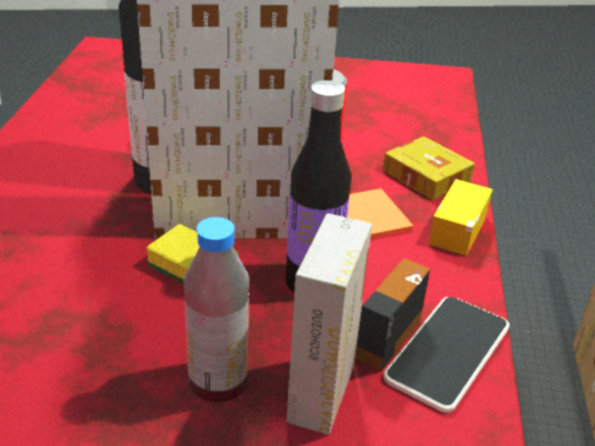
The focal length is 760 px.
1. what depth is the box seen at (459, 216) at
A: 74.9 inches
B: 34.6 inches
B
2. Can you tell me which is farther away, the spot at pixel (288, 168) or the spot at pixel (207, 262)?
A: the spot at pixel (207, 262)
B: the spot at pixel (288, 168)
B
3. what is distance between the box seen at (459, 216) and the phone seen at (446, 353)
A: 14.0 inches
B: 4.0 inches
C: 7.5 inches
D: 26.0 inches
C
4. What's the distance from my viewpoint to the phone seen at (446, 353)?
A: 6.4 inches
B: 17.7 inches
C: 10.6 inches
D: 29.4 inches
D
